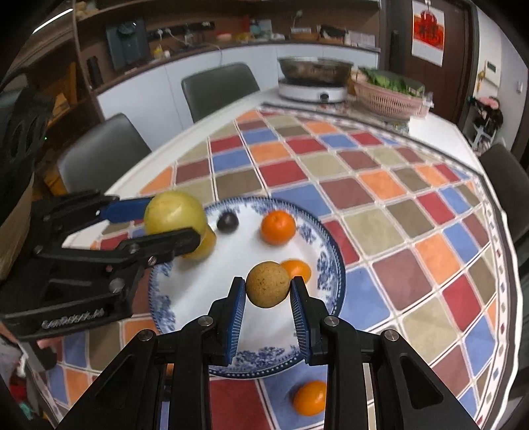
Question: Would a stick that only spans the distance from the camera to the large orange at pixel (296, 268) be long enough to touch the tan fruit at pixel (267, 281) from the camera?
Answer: Yes

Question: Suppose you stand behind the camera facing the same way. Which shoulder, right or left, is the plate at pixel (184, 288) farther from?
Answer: Right

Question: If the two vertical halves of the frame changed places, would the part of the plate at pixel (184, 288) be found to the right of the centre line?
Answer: Yes

